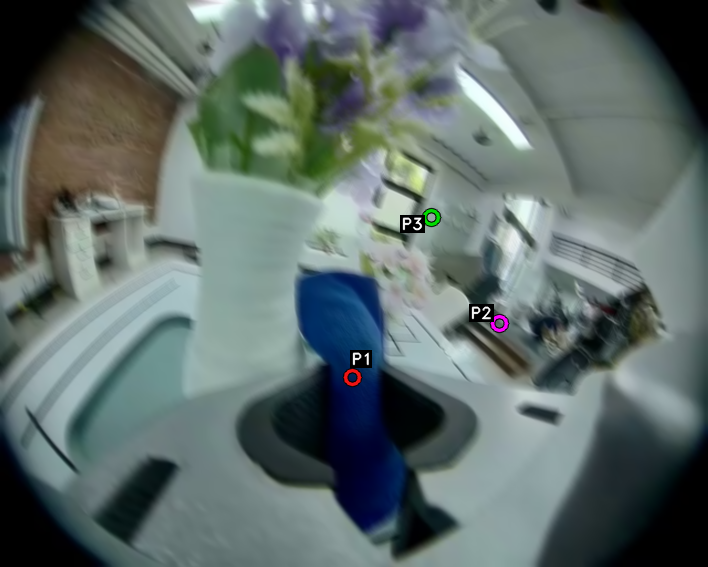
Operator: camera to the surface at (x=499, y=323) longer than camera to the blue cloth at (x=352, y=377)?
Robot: yes
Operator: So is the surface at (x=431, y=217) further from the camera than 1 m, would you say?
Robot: yes
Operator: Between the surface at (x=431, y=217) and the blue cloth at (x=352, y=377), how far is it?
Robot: roughly 3.16 m
